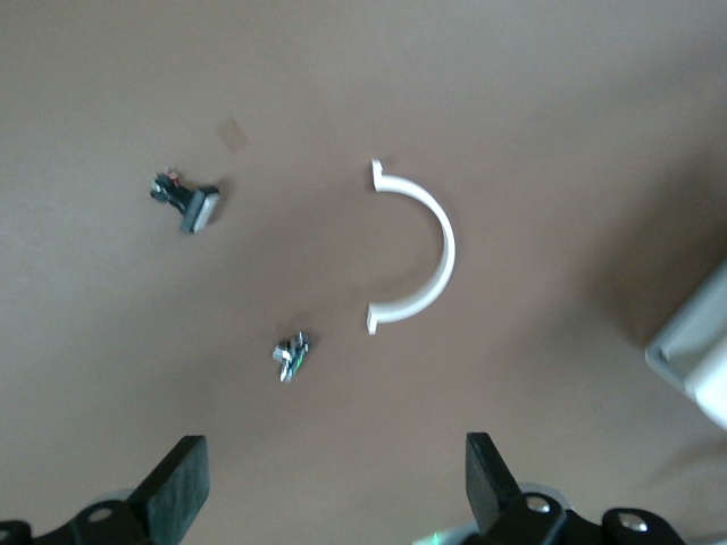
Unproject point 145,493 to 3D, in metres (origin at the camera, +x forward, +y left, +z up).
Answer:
(0.115, 0.058, -0.057)

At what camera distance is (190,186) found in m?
0.46

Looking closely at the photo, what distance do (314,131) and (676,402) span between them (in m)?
0.60

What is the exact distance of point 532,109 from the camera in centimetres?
45.2

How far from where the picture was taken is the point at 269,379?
0.55m

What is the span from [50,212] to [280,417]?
0.35 m

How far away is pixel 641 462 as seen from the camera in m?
0.64

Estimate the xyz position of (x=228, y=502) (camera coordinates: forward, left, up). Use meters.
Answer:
(0.624, 0.197, -0.322)

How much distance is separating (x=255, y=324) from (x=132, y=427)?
0.744 feet

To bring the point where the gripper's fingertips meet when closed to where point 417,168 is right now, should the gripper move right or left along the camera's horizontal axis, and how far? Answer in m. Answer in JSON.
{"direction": "right", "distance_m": 0.064}

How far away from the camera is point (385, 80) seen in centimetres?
43.6

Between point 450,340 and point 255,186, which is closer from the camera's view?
point 255,186

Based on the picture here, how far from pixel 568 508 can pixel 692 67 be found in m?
0.61

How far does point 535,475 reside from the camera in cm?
63.5

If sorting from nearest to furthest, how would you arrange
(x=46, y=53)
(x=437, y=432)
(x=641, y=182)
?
(x=46, y=53), (x=641, y=182), (x=437, y=432)

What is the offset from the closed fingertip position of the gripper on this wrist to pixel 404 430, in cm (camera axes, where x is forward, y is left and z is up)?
(43.0, -6.2, -14.5)

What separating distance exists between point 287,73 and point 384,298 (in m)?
0.26

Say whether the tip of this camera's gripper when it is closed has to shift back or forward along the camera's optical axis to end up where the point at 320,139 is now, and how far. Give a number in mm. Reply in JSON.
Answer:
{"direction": "forward", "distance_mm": 289}

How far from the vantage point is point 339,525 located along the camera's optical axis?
651mm

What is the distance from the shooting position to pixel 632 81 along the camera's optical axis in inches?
17.59

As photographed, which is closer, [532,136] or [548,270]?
[532,136]

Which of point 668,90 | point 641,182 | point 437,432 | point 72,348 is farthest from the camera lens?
point 437,432

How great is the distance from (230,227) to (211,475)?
0.36m

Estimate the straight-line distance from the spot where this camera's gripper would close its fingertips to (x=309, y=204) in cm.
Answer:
34.7

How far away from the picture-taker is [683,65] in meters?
0.44

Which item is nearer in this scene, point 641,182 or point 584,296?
point 641,182

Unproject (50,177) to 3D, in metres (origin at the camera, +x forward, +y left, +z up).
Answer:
(0.454, 0.329, 0.104)
